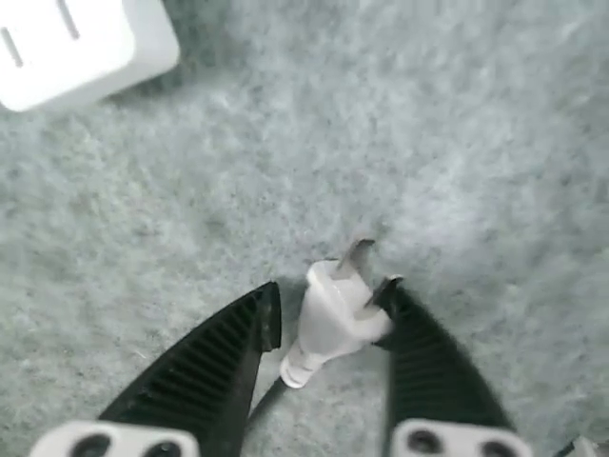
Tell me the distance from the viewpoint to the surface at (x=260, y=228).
11.7 centimetres
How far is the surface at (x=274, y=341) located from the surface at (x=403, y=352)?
3.5 centimetres
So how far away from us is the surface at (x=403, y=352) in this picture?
9.9 centimetres
